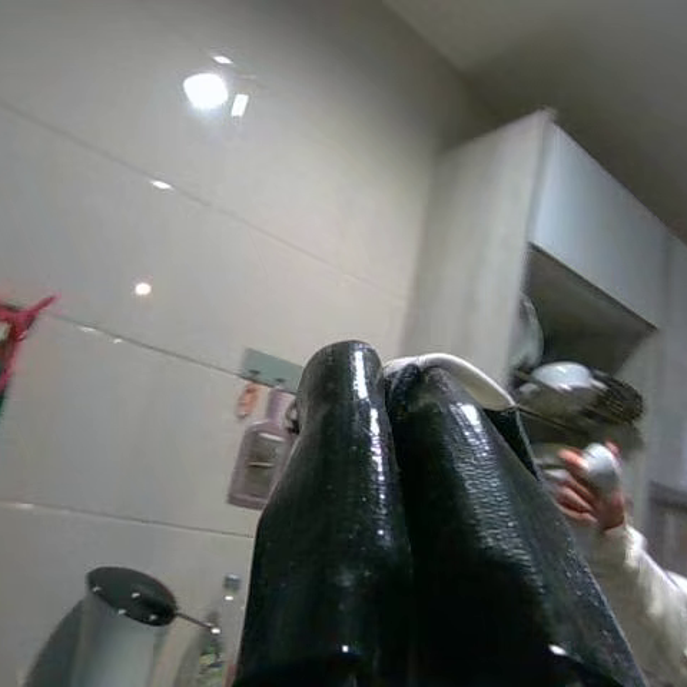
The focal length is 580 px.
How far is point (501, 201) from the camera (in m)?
1.100
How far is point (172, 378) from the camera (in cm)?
90.9
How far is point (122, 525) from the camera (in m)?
0.855
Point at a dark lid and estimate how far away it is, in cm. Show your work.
Position in the image: (130, 593)
Edges: (88, 576), (176, 611)
Apparent span = sqrt((176 - 88)**2 + (611 - 576)**2) = 95 px
Real span ~ 13.2 cm
Distance from the camera = focal length * real span / apparent span = 580 * 13.2 / 95 = 80.6 cm
